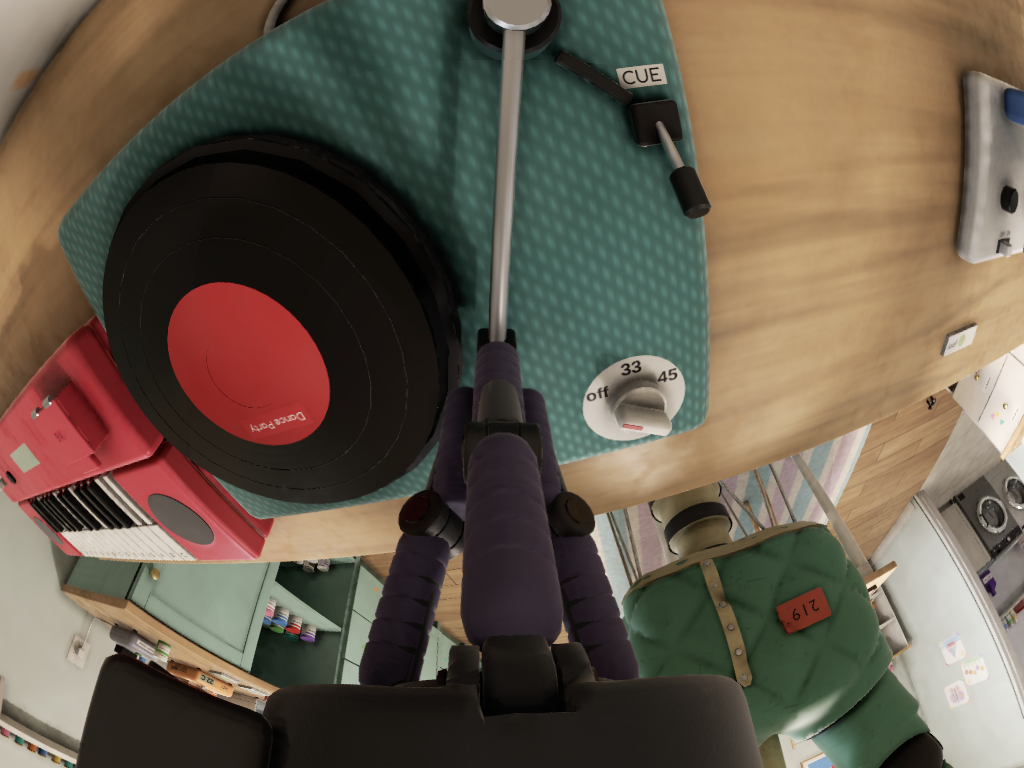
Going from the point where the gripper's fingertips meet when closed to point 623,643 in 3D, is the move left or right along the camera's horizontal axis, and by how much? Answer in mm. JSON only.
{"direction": "right", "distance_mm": 30}

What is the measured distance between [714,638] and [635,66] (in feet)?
1.694

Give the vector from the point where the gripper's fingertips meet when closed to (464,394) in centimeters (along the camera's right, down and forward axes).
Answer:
(-1.1, -0.4, 0.3)

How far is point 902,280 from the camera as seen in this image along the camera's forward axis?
0.223 meters

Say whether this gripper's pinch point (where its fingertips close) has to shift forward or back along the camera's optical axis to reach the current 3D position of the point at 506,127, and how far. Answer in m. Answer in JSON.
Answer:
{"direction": "back", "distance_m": 0.033}

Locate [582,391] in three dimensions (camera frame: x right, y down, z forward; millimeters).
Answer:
(33, 4, 192)

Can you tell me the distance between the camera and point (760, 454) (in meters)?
0.325

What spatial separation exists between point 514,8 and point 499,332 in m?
0.100

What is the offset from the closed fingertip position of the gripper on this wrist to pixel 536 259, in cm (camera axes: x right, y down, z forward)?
(1.4, -5.6, 2.3)

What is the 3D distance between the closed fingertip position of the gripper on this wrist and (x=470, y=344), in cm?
5.2

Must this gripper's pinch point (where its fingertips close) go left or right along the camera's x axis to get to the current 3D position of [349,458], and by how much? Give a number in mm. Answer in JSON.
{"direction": "left", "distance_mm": 71}

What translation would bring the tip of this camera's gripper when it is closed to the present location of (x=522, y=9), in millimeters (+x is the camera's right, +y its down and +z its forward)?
(8, -105, -55)

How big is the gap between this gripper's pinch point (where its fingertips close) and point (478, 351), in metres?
0.022

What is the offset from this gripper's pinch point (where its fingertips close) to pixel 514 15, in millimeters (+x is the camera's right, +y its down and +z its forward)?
(6, -103, -54)

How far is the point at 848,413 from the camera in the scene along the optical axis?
305mm

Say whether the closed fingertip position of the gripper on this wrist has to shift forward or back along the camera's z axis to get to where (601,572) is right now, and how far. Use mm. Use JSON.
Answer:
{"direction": "back", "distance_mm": 38}

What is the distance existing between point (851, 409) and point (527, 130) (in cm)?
38.3

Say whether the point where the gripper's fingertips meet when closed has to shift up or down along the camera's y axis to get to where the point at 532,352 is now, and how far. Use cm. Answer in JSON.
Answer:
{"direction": "up", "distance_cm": 2.1}

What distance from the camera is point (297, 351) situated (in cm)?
14.6

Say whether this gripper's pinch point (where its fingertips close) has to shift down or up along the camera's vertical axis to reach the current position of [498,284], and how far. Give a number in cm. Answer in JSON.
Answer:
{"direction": "up", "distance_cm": 3.9}
